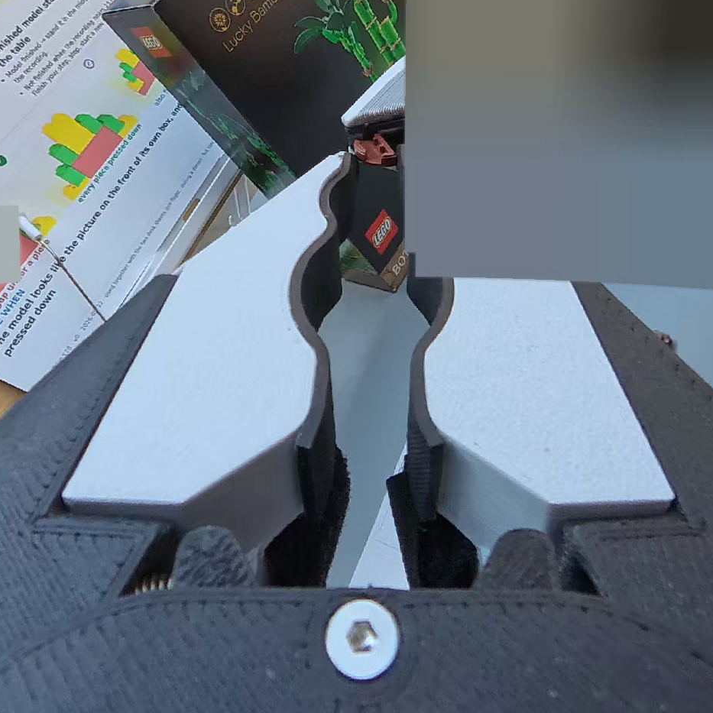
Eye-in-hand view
How much further from the camera does the point at (302, 301) appear to be than the point at (510, 496)?
A) 22 millimetres
B) 10 millimetres
A) 22 millimetres
Tell me the distance from the viewpoint to the reddish-brown brick seen at (374, 151).
A) 282 millimetres
B) 1054 millimetres
C) 146 millimetres
D) 546 millimetres
C) 146 millimetres
Can you measure the point at (302, 301) to the reddish-brown brick seen at (374, 151)?
A) 122 millimetres
B) 23 millimetres
C) 40 millimetres
D) 70 millimetres
D) 70 millimetres
At what distance from the camera does the point at (309, 212) appear?
A) 107 millimetres
B) 186 millimetres
A) 107 millimetres
closest to cam between the point at (239, 375) and the point at (388, 175)?
A) the point at (388, 175)
B) the point at (239, 375)
B) the point at (239, 375)
Find the distance between the point at (4, 465) and the camera.
A) 133 millimetres
B) 75 millimetres
B) 75 millimetres
Measure how far the point at (388, 175) and the point at (182, 121) are from each other.
A) 220 millimetres
B) 149 millimetres
B) 149 millimetres
Straight-line distance, the point at (239, 375) to the point at (510, 496)?
A) 36 millimetres
B) 76 millimetres
C) 160 millimetres
A) 36 millimetres
